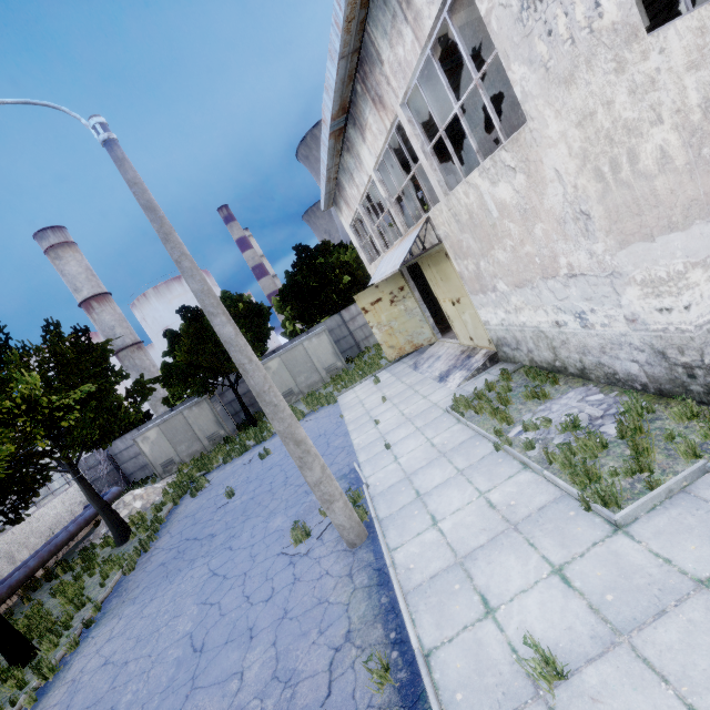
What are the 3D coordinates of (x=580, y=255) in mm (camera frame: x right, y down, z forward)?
(4101, -1804, 6449)

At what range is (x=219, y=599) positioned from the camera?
310 inches

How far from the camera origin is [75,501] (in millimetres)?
21391

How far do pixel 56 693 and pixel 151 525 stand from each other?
6652 mm

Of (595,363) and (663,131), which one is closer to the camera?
(663,131)

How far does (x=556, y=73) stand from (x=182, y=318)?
27.0 meters

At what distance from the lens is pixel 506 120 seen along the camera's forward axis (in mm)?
19938

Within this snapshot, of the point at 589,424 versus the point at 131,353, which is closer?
the point at 589,424

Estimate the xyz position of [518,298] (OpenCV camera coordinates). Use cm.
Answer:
(415, -142, 901)

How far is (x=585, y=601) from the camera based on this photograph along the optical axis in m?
4.08

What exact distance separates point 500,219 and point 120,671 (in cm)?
1261

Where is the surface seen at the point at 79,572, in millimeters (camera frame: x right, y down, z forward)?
(-10763, 8511, 13859)

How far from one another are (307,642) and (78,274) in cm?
8070

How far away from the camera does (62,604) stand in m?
12.0

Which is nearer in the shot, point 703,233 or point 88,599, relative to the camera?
point 703,233

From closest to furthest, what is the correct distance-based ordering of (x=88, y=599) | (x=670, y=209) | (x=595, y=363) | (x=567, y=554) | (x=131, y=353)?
(x=567, y=554), (x=670, y=209), (x=595, y=363), (x=88, y=599), (x=131, y=353)

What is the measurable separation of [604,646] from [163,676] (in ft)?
24.2

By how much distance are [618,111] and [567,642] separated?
260 inches

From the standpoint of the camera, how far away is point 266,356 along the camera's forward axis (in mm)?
27203

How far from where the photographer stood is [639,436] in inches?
232

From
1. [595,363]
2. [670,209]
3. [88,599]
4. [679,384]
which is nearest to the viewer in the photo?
[670,209]

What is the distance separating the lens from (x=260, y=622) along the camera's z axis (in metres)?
6.53

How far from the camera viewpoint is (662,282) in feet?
17.4
